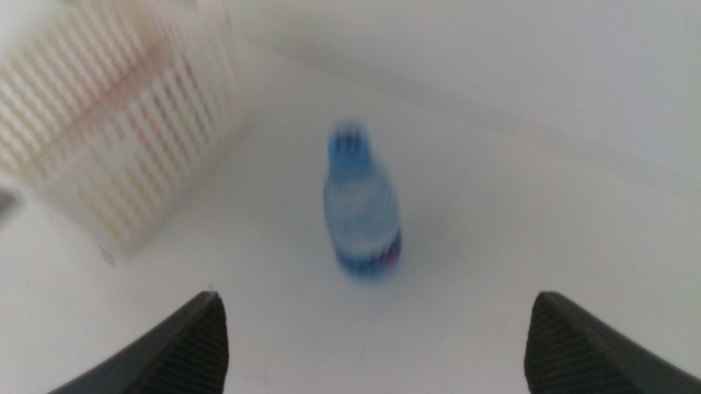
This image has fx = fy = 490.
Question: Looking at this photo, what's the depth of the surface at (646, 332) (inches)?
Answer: The surface at (646, 332) sits about 17 inches away.

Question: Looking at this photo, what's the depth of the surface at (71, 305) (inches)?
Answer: The surface at (71, 305) sits about 20 inches away.

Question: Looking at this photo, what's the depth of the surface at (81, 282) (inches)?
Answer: The surface at (81, 282) sits about 20 inches away.

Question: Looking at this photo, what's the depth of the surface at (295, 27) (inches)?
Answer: The surface at (295, 27) sits about 25 inches away.

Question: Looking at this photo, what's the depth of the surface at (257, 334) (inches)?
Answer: The surface at (257, 334) sits about 18 inches away.

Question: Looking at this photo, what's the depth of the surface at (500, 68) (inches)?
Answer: The surface at (500, 68) sits about 20 inches away.

